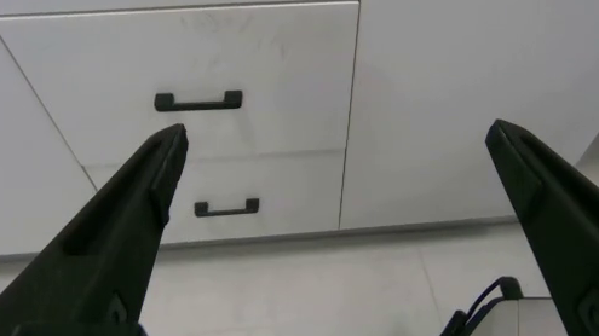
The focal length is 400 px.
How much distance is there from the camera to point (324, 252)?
0.78m

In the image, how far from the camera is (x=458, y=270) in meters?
0.76

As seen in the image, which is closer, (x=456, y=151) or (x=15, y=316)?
(x=15, y=316)

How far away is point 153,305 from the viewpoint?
0.73 m

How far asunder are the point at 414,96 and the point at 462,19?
0.11 meters

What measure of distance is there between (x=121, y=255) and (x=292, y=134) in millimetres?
455

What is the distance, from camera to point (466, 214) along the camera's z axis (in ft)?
2.33

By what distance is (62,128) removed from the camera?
0.50 metres

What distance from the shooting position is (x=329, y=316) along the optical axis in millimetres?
717

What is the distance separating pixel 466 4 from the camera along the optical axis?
16.70 inches

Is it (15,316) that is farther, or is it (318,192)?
(318,192)

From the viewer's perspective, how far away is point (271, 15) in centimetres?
41.6

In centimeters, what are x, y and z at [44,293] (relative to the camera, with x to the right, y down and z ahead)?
(-4.6, 2.2, 7.3)

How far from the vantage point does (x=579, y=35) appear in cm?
46.4

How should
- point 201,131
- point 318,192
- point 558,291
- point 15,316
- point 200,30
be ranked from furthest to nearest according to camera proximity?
point 318,192 → point 201,131 → point 200,30 → point 558,291 → point 15,316

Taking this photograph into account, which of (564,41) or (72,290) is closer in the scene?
(72,290)

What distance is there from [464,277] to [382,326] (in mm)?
189

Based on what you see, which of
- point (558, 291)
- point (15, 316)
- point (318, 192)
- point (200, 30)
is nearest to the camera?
point (15, 316)

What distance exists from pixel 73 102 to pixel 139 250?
454 millimetres

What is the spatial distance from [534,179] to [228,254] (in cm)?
72.5

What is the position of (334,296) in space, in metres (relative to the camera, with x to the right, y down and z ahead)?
(0.064, 0.238, 0.736)

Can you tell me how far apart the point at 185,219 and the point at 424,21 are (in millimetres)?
452

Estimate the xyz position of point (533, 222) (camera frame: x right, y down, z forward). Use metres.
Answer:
(0.063, 0.015, 0.106)
